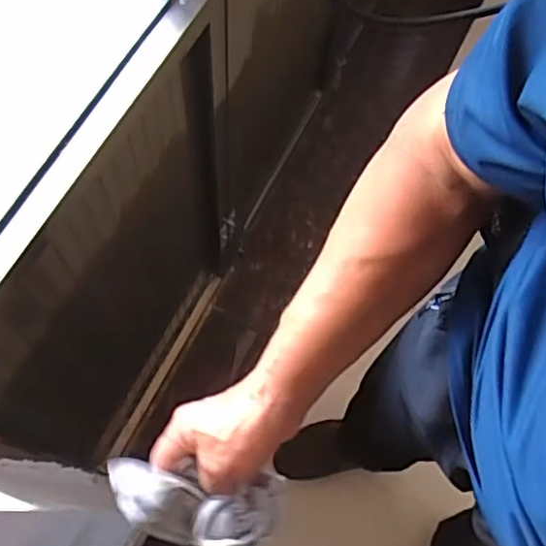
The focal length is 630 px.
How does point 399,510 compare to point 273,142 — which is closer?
point 399,510

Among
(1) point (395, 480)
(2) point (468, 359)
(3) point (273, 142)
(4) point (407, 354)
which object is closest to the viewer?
(2) point (468, 359)

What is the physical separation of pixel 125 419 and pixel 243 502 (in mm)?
778

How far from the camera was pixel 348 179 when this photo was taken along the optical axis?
164.8cm

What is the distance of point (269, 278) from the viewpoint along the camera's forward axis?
4.771ft

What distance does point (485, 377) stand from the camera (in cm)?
40.4

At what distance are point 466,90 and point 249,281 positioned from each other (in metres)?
1.106

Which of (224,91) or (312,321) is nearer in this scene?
(312,321)

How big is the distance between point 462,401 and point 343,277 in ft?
0.375

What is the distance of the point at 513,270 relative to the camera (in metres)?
0.406

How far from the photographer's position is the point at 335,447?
1180 millimetres

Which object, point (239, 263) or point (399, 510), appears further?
point (239, 263)

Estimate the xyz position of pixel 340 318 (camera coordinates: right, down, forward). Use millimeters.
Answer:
(48, 32, 459)

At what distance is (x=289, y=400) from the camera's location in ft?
1.566

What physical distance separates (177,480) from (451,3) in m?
1.935

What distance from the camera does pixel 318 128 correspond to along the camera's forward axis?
5.093 feet

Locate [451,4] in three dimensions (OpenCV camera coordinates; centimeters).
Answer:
(58.4, -88.1, 207.5)

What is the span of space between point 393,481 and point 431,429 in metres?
0.728

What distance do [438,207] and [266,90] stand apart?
1.183 meters

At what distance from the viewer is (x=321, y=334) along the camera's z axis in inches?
18.22

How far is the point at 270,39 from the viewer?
151.3cm

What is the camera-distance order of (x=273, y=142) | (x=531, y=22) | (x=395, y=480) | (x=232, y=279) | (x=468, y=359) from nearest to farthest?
1. (x=531, y=22)
2. (x=468, y=359)
3. (x=395, y=480)
4. (x=232, y=279)
5. (x=273, y=142)

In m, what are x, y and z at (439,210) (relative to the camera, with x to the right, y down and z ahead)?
(0.110, -0.041, 0.423)
